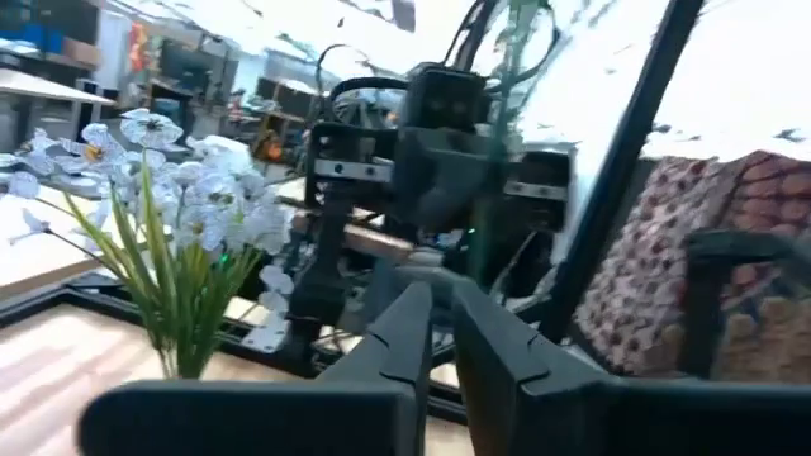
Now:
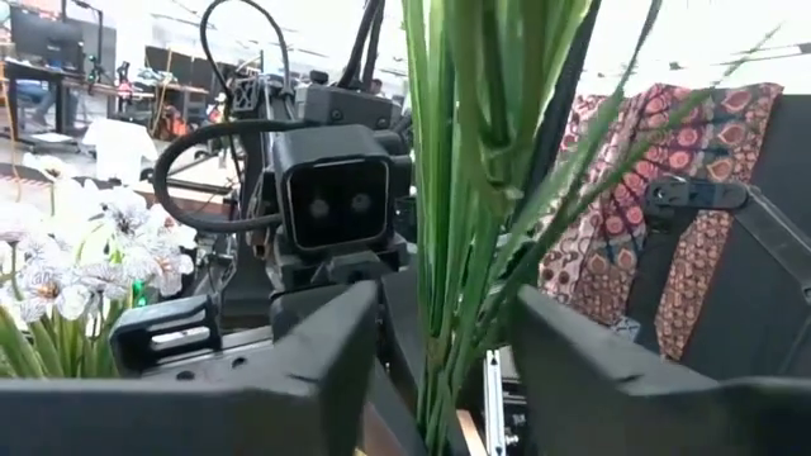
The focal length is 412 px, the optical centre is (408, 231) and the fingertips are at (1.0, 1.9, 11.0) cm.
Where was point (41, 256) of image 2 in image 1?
[199, 200]
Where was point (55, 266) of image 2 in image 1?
[204, 211]
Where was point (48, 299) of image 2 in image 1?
[195, 233]
